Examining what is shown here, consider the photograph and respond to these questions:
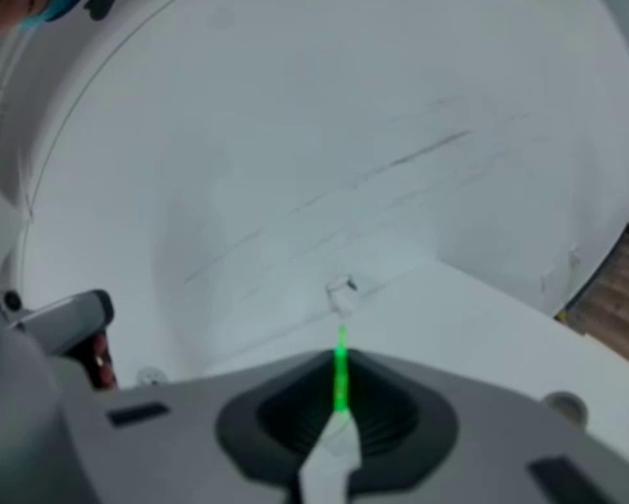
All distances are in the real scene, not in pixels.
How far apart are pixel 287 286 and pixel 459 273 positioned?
463mm

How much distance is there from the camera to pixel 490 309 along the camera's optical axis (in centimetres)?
26.1

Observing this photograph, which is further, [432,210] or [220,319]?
[220,319]

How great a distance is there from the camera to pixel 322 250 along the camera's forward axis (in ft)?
1.749

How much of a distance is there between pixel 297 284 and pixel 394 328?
0.960 ft

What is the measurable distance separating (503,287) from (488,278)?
0.311ft

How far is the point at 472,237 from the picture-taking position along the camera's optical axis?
48.7cm

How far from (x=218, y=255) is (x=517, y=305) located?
71.7 cm

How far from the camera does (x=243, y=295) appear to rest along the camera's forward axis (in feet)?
1.911

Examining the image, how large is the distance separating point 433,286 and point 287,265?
392 mm

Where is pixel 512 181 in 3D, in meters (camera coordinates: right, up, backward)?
(0.638, 0.239, -0.429)

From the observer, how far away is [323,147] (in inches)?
18.56

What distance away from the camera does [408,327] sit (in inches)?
14.19

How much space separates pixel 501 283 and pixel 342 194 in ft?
2.137

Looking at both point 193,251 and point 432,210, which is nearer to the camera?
point 432,210

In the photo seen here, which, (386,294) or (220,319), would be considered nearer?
(386,294)

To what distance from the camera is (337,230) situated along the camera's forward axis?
1.699 ft

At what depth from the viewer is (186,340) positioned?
651mm

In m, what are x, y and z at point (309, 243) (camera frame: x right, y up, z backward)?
(-0.014, 0.023, -0.531)

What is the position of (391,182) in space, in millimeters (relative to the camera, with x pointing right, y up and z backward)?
(203, 186, -477)

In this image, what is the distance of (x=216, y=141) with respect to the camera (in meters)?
0.484
